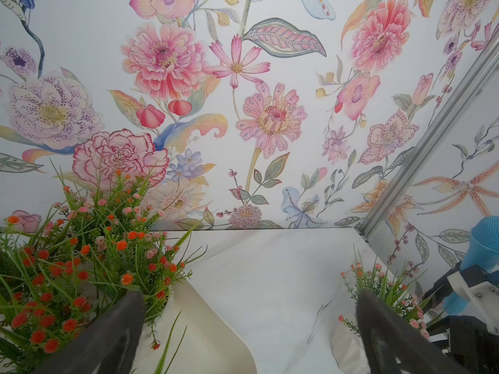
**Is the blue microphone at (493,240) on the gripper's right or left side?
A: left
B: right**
B

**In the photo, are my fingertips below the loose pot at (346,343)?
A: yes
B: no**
B

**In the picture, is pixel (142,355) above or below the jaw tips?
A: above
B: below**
B

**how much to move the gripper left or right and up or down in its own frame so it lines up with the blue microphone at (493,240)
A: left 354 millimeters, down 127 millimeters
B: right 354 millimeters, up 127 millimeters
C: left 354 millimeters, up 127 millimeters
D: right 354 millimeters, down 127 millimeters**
D

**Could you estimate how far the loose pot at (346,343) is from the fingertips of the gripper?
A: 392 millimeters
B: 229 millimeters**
A

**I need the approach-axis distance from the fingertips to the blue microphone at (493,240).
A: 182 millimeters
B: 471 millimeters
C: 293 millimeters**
A

